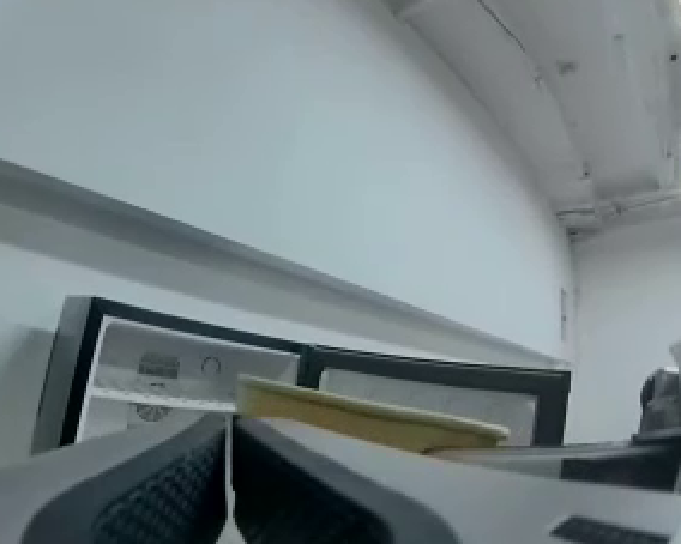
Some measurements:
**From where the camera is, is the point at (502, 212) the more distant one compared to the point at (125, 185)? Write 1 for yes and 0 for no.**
1

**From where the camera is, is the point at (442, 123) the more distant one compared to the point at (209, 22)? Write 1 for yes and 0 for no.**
1

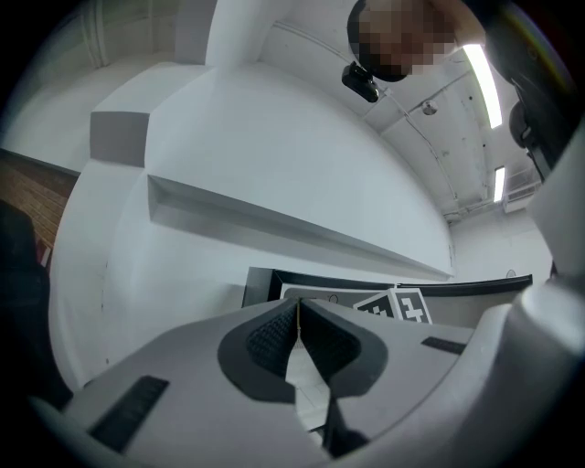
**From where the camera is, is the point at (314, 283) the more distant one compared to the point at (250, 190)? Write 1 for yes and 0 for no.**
0

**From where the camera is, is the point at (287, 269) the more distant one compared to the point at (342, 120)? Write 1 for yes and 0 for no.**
0

